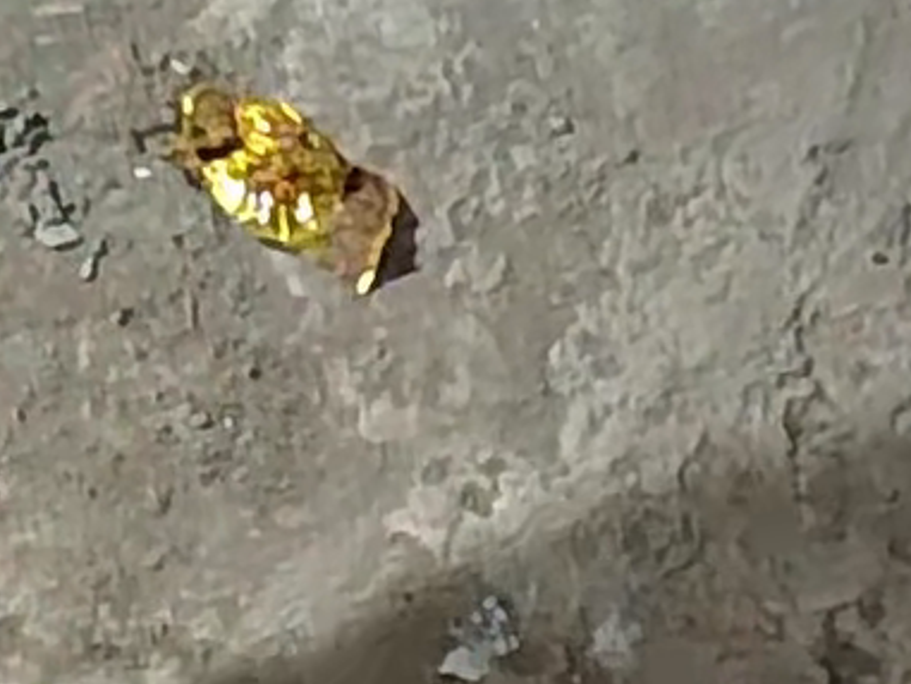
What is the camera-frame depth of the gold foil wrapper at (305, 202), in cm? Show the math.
Opposite edges: (175, 101), (392, 259)
True size across the view: about 8.0 cm
Apparent size = sqrt((392 - 175)^2 + (259 - 101)^2) = 268 px
Focal length: about 1550 px
Depth = focal length * true size / apparent size = 1550 * 8.0 / 268 = 46.3 cm
